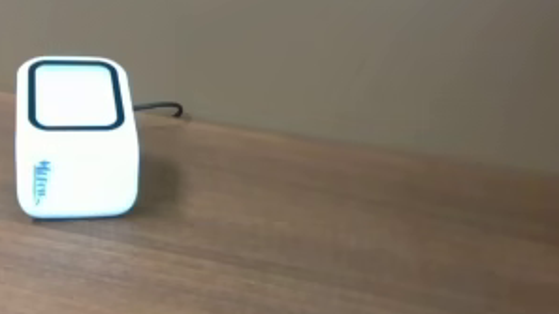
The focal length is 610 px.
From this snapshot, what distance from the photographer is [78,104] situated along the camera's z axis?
455mm

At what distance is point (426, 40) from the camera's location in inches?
23.30

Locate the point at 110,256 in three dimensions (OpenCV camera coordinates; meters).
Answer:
(-0.117, 0.069, 0.412)

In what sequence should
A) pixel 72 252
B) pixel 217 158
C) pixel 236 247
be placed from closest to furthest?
1. pixel 72 252
2. pixel 236 247
3. pixel 217 158

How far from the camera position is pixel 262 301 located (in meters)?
0.40

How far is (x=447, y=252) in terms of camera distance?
0.49 metres

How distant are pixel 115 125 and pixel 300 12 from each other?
0.739 ft

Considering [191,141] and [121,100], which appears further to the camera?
[191,141]

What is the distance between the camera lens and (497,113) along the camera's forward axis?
62.3cm

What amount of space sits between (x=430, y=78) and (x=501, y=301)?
0.24 meters

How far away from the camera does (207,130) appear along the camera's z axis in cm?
61.8

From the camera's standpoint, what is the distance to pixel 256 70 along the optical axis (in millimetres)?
611

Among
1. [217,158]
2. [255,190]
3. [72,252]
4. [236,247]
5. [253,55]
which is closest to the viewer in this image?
[72,252]

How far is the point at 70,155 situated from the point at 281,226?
0.560ft

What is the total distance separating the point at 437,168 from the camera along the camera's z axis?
61.9 centimetres

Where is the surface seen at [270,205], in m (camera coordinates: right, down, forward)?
(-0.010, 0.040, 0.507)

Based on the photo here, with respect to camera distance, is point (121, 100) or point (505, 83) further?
point (505, 83)

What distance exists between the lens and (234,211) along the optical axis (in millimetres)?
491

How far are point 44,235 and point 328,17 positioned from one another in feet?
1.08

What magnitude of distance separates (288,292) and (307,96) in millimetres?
259

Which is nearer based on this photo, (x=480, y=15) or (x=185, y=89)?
(x=480, y=15)

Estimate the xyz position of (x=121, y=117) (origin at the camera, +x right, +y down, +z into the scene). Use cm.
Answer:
(-12.2, -3.1, 45.8)

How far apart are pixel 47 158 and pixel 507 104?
0.43 m
